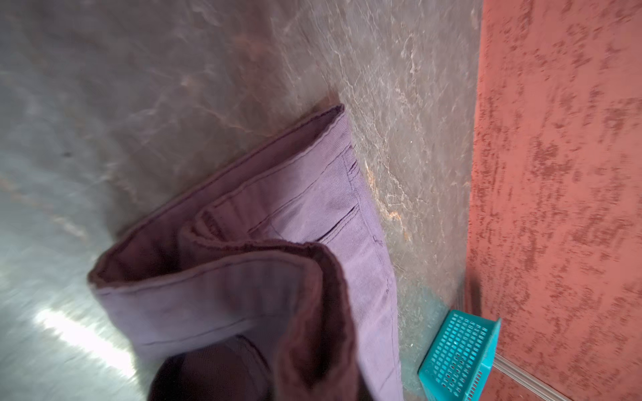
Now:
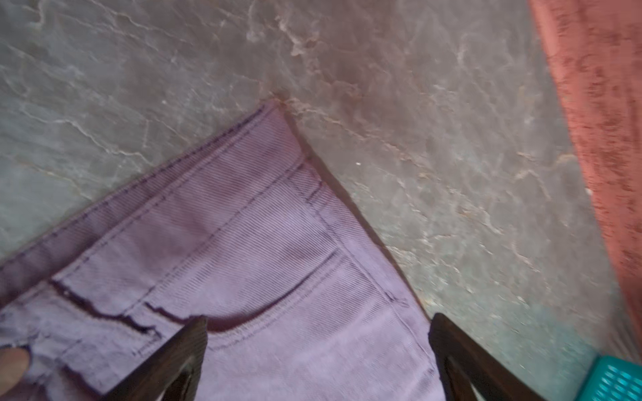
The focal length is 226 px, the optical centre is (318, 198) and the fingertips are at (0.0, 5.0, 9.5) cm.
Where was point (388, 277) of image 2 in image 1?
[376, 226]
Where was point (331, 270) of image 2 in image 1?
[350, 219]
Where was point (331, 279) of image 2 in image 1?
[349, 225]
